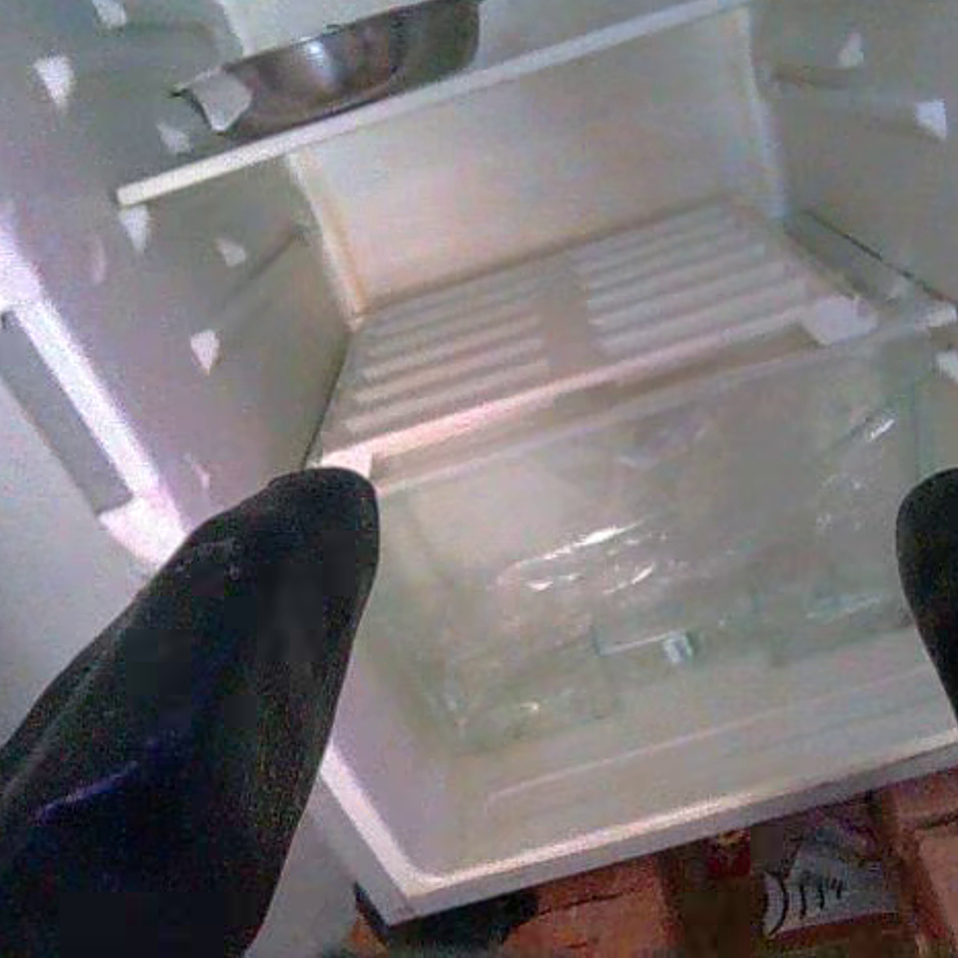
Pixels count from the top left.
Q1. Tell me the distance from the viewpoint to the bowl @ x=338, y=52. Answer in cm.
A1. 35.9 cm

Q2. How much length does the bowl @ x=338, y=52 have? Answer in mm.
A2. 140 mm

